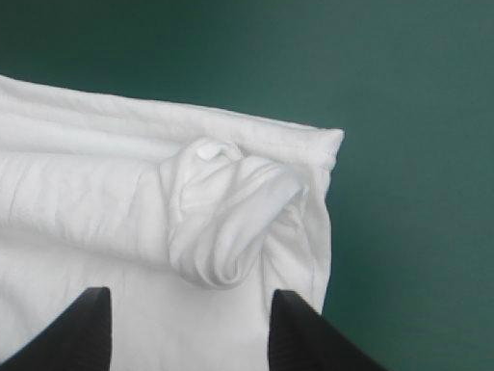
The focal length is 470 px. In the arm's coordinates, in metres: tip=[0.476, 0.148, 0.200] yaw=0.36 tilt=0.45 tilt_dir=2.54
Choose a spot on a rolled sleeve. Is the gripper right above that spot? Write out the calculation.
Rolled sleeve: at (230, 225)
Where the gripper would land: (225, 287)
Offset right in the image ≈ 0.001 m
Offset up in the image ≈ 0.023 m
Image right, in the arm's axes = (cos(yaw), sin(yaw)) = (cos(0.36), sin(0.36)) = (0.936, 0.352)
Image up, in the arm's axes = (-sin(yaw), cos(yaw)) = (-0.352, 0.936)
Move = offset right × image right + offset up × image up = 0.001 × (0.936, 0.352) + 0.023 × (-0.352, 0.936) = (-0.007, 0.022) m
Target = tip + move = (0.476, 0.148) + (-0.007, 0.022) = (0.469, 0.170) m
Distance to move = √((-0.007)² + 0.022²) = 0.023 m
Lined up (within 0.02 m)? 0.023 ≥ 0.02, so no
